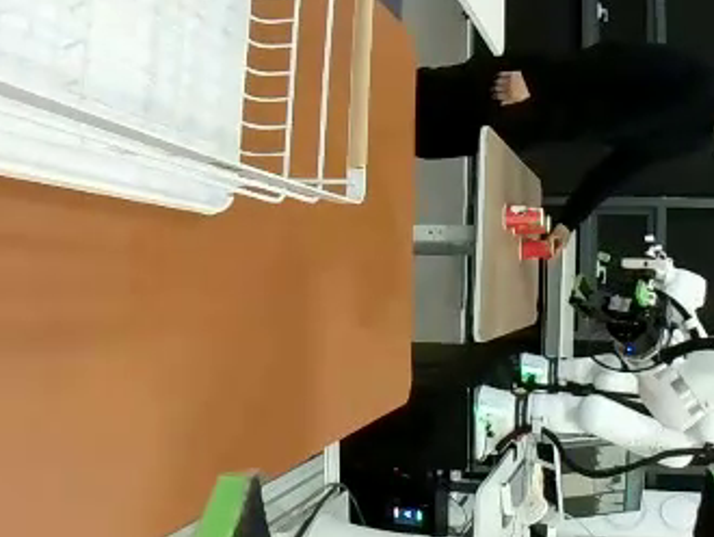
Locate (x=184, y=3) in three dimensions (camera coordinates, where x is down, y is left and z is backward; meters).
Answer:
(-0.217, 0.147, -0.616)

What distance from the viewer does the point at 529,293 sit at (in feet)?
9.36

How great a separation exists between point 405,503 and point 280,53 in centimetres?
181.4

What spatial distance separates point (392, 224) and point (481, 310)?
3.489ft

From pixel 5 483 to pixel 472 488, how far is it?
1.86m

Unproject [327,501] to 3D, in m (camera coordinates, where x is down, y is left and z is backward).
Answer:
(0.351, 0.050, -1.158)

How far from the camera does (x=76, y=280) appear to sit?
19.96 inches

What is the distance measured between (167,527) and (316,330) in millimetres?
343

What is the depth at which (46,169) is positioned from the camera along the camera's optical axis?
0.47m

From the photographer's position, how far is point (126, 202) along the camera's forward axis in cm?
56.1

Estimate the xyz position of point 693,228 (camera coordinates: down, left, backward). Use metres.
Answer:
(-0.240, -1.966, -4.307)

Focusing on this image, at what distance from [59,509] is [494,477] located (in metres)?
1.86

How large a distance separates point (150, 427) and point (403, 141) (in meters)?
0.72

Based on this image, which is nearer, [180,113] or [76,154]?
[76,154]

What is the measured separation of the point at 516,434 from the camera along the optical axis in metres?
2.25

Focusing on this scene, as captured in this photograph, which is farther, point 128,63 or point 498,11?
point 498,11

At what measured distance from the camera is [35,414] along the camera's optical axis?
1.533 feet

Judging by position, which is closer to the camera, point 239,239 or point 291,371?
point 239,239

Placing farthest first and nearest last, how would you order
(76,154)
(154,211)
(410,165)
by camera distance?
(410,165), (154,211), (76,154)

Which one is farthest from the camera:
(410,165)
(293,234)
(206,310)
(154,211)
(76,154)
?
(410,165)

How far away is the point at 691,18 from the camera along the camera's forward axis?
4.48m

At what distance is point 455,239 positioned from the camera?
7.359ft

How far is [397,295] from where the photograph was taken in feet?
3.85
